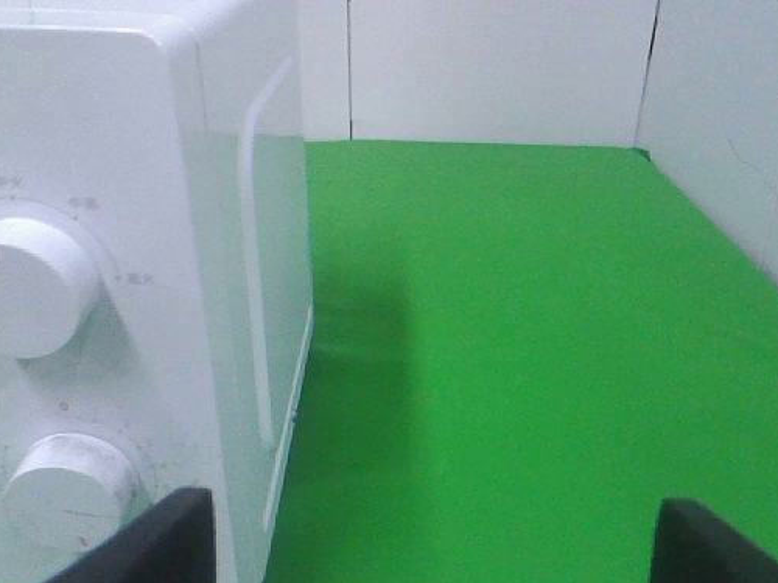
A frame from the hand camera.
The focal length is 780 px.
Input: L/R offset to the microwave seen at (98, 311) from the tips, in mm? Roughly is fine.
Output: 100 mm to the left
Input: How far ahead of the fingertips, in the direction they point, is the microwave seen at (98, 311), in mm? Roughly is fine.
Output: 123 mm
